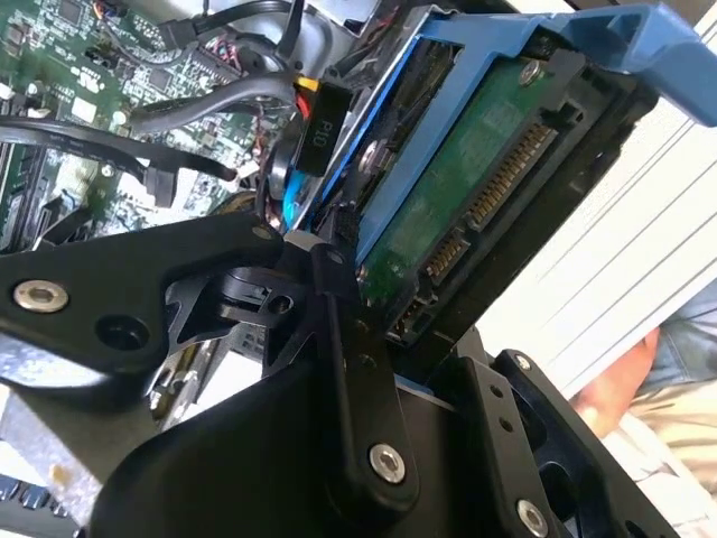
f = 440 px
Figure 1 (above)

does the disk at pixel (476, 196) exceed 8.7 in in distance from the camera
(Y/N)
N.
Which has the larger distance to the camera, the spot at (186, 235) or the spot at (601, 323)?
The spot at (601, 323).
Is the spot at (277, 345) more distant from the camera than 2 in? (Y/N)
Y.
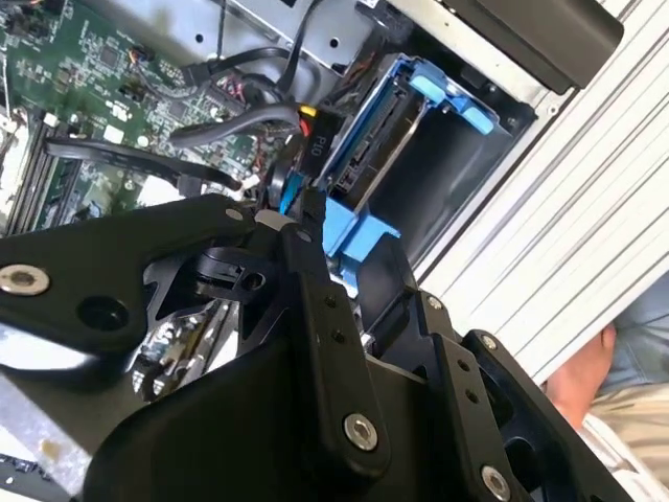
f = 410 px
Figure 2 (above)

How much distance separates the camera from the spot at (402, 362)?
4.3 in.
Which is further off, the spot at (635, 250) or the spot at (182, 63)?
The spot at (635, 250).
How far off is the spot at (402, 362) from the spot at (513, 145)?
5.3 in.
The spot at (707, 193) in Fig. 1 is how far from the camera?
13.8 in.
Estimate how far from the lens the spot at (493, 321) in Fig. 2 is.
17.0 in.
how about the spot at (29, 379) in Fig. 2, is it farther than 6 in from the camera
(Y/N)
N.
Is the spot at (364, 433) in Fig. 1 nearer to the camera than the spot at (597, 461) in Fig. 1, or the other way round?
The spot at (364, 433) in Fig. 1.
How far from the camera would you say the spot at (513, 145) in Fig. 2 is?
7.7 in.
